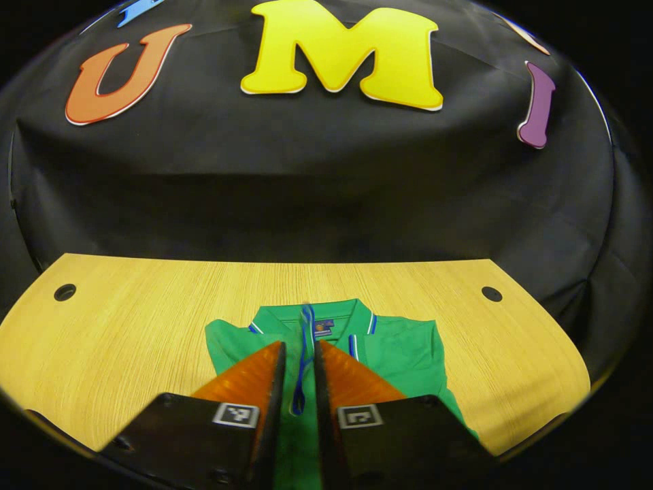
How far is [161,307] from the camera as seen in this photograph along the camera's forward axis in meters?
0.22

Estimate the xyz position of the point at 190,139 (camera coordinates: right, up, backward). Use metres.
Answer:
(-0.194, 0.178, -0.238)

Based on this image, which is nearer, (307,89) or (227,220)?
(307,89)

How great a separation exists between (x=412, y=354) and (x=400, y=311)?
8.6cm

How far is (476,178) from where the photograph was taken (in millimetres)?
351

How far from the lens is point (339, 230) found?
37.6 centimetres

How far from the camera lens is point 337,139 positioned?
28.2 cm

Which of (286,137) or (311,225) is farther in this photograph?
(311,225)

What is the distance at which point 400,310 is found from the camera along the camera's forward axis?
0.29 m

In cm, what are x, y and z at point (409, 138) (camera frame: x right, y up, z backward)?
(13.6, 19.0, -29.2)

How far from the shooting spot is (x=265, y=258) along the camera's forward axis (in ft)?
1.25

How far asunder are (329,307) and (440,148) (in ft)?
1.13

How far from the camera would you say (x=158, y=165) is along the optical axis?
245mm

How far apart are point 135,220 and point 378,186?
1.451ft

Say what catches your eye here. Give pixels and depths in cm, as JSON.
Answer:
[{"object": "sleeve", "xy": [404, 350], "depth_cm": 21.3}]

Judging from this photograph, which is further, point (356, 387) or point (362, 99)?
point (362, 99)

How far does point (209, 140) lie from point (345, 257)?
1.067 feet

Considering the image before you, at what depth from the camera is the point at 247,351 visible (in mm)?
190
